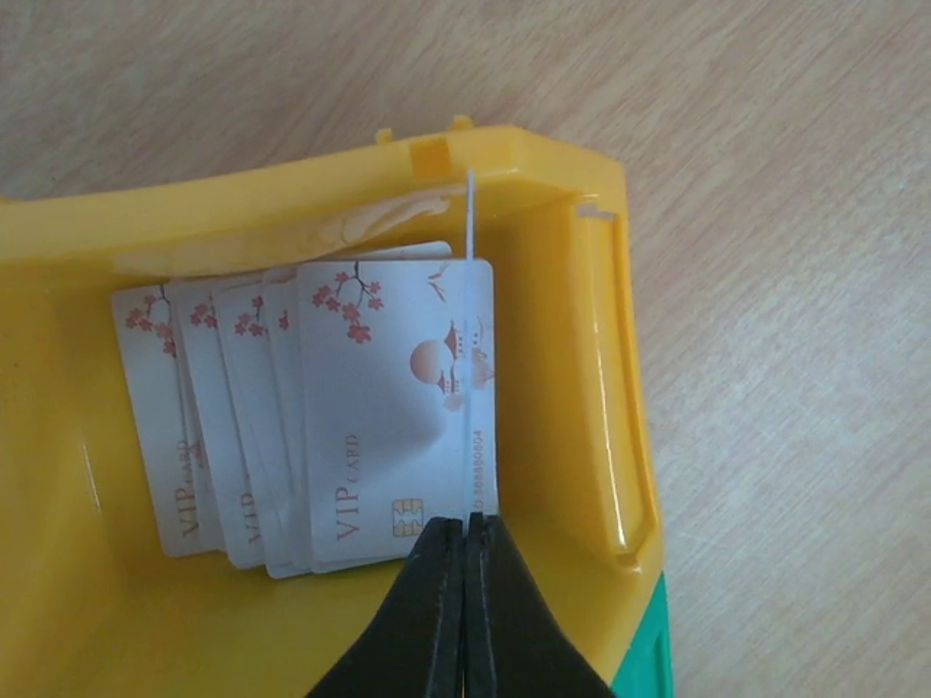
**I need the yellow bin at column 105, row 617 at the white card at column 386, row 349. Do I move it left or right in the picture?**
Right

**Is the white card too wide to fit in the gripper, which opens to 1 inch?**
Yes

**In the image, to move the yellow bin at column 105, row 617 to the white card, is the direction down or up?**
Up

